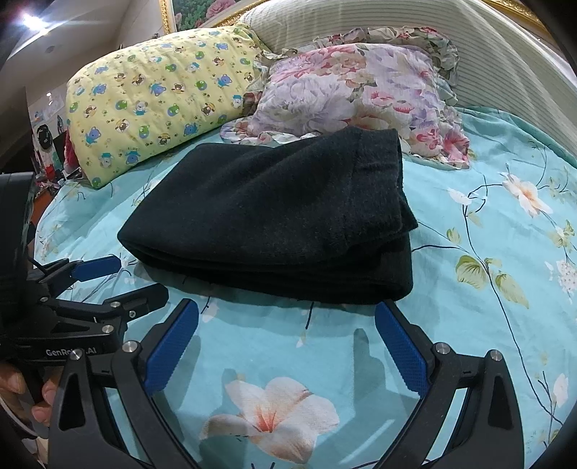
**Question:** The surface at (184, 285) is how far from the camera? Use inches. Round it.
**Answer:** 7

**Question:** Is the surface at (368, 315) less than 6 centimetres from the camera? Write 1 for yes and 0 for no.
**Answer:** 0

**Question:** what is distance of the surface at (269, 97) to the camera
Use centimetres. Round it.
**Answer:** 38

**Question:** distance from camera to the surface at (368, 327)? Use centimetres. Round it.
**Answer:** 13

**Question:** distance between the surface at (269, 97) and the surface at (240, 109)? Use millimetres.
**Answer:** 88

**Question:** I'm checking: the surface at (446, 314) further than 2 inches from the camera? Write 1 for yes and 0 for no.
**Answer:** 1

